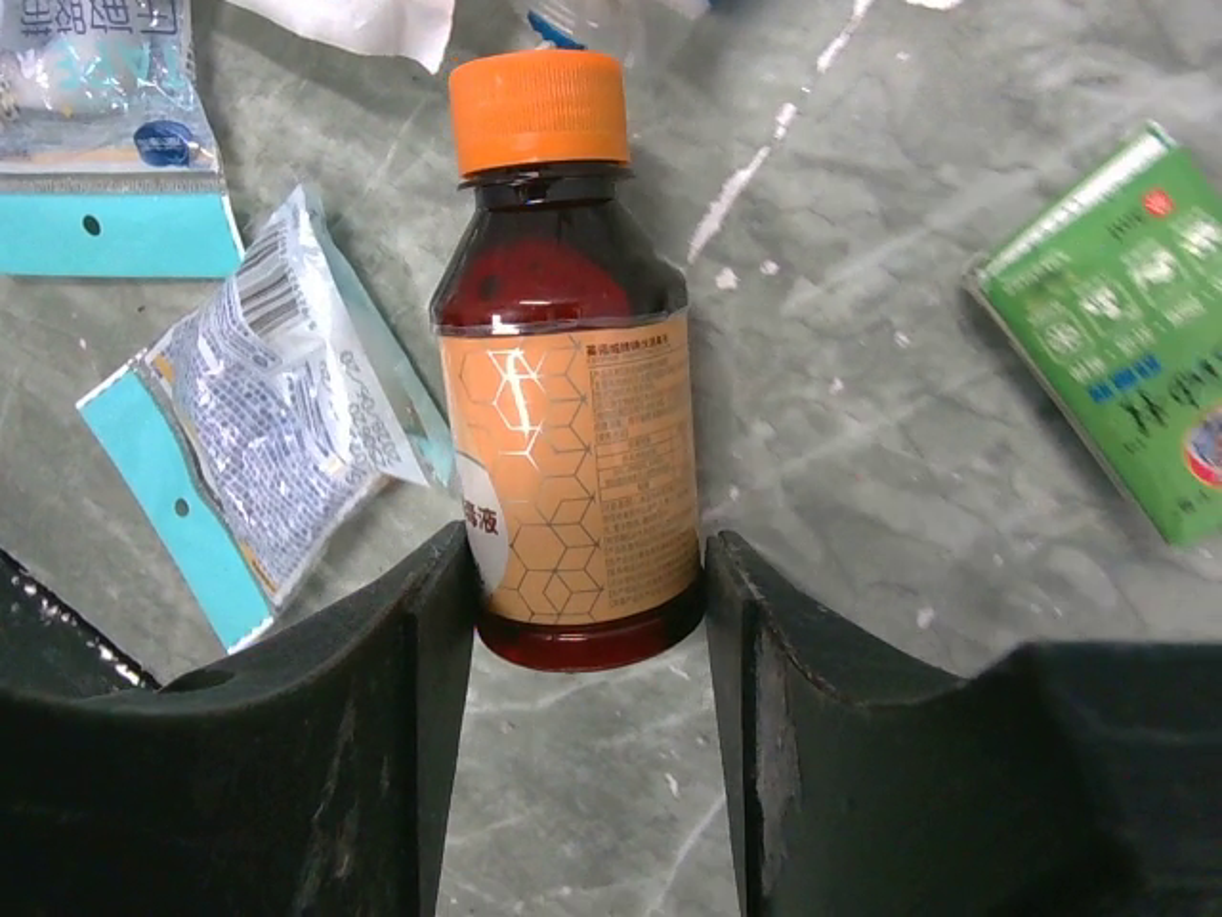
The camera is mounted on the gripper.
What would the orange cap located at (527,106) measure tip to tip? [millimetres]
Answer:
approx. 27 millimetres
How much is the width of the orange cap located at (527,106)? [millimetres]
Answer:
approx. 16 millimetres
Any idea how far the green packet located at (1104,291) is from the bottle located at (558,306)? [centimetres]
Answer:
approx. 8.4 centimetres
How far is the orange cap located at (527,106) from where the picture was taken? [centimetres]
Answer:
approx. 11.1 centimetres
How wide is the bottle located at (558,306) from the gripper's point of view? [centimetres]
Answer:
approx. 4.1 centimetres
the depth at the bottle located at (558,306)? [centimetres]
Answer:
approx. 11.4 centimetres
